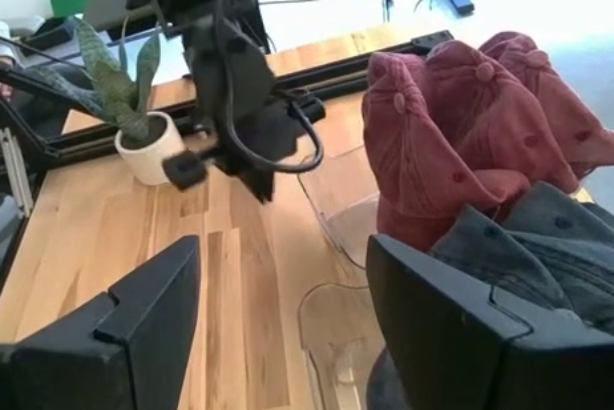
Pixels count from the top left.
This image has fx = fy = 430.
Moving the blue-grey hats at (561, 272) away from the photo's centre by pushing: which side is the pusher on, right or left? Left.
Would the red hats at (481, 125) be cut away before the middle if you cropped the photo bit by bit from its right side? Yes.
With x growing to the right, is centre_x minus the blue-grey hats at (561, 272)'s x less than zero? Yes.
